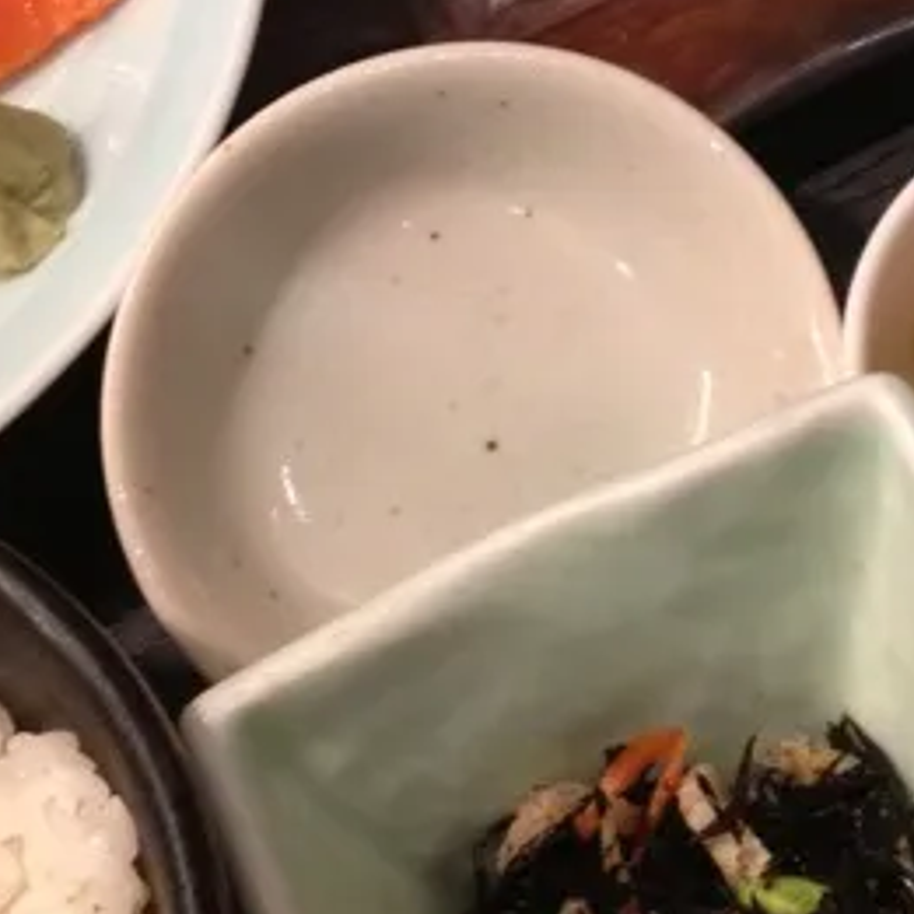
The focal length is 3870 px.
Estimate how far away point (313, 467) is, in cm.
49.7
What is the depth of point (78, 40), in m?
0.53
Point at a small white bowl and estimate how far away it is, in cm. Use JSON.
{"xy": [723, 656], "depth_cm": 44.5}
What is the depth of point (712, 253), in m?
0.49
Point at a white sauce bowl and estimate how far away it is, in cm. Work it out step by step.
Location: (435, 327)
Edge pixels: (106, 488), (758, 173)
Apparent size = √((758 − 106)² + (488 − 173)²) = 724 px
Physical size ≈ 9.3 cm
Distance = focal length × physical size ÷ apparent size = 3870 × 9.3 ÷ 724 = 49.7 cm
